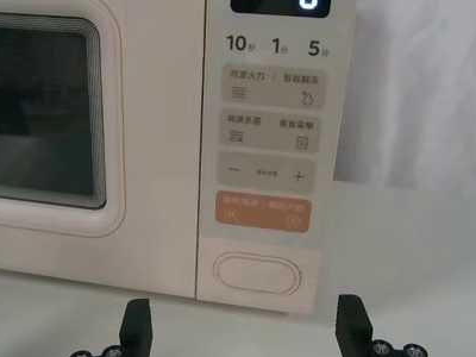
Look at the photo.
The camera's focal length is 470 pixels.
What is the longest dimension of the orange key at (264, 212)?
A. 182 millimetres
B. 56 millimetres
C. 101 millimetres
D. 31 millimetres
B
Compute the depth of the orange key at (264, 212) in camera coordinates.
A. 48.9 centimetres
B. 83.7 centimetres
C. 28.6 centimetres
C
